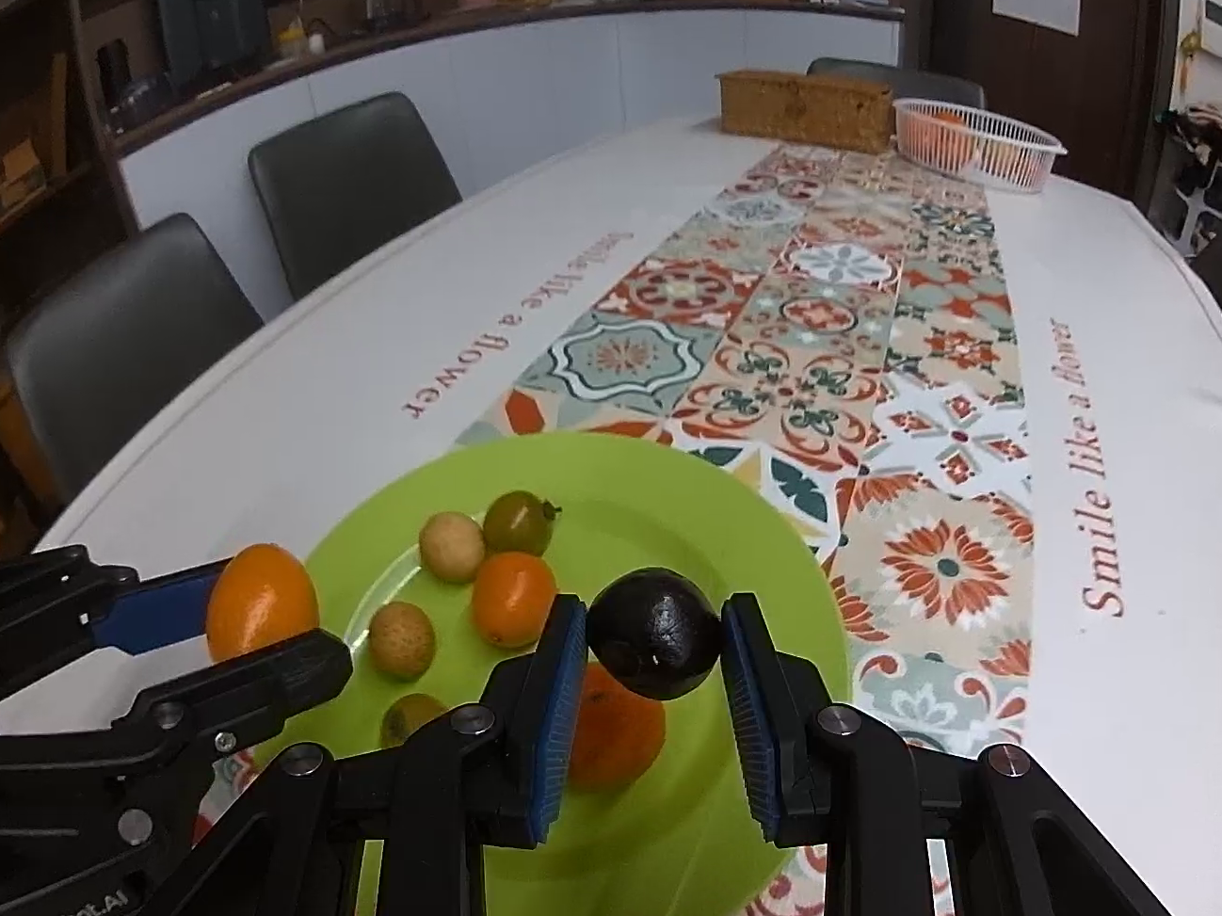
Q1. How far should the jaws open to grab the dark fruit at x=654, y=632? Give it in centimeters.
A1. Approximately 2.5 cm.

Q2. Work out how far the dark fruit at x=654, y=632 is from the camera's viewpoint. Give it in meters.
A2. Maybe 0.111 m.

